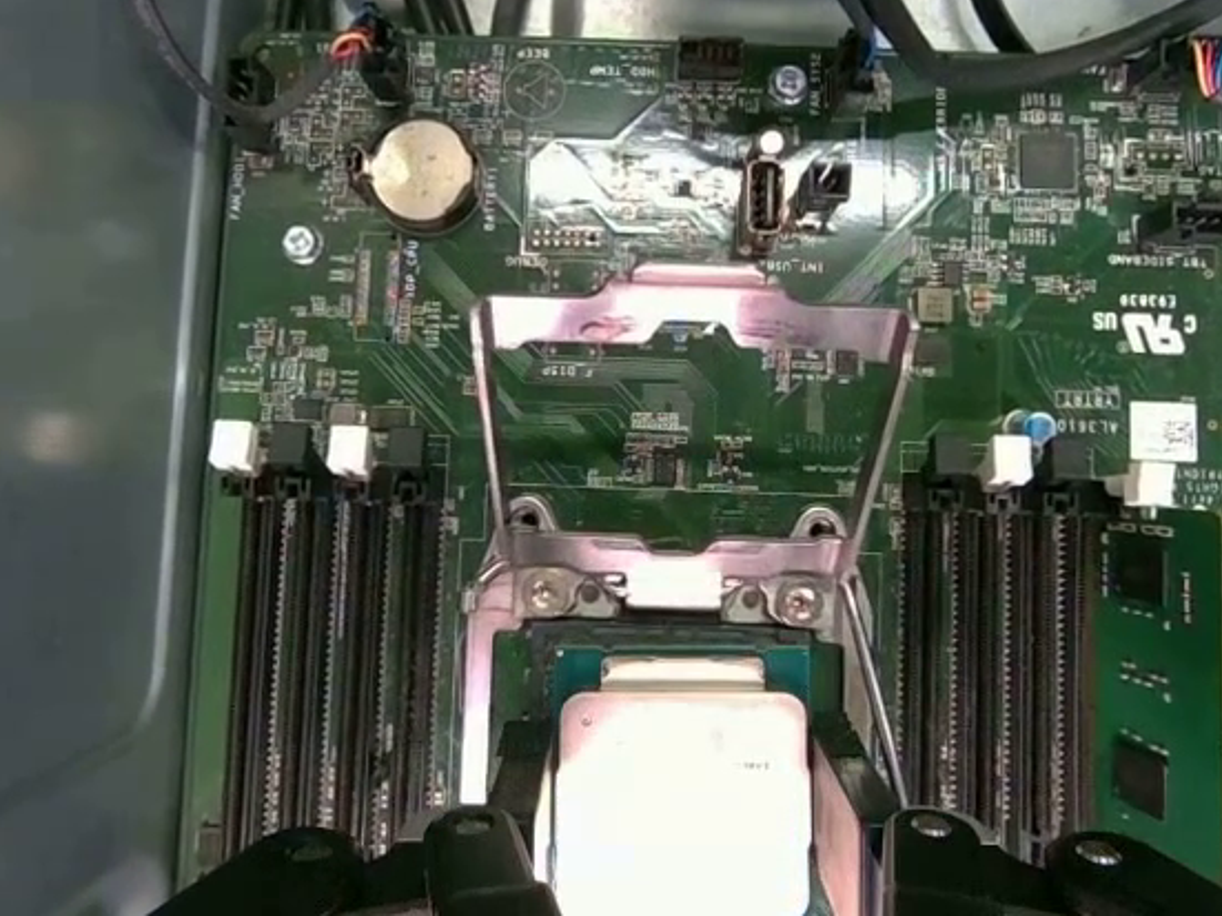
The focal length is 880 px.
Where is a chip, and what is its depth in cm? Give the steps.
Location: (1045, 151)
Endpoints: (1047, 131), (1047, 189)
Size in pixels = 189 - 131 = 58 px
True size ≈ 1.2 cm
Distance from the camera = focal length × true size / size in pixels = 880 × 1.2 / 58 = 18.2 cm
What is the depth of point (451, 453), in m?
0.17
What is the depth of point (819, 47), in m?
0.18
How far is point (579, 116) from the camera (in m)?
0.17
